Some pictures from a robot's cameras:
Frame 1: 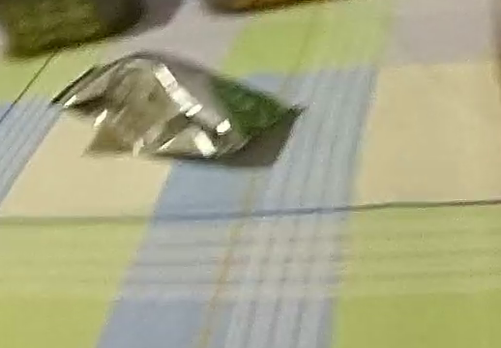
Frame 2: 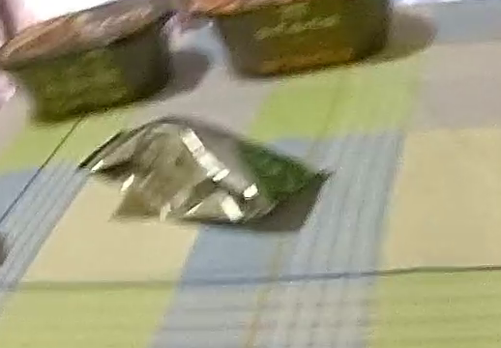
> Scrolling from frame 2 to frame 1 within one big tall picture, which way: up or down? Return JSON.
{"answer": "down"}
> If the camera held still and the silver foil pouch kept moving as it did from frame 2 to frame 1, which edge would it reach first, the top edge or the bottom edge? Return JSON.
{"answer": "the top edge"}
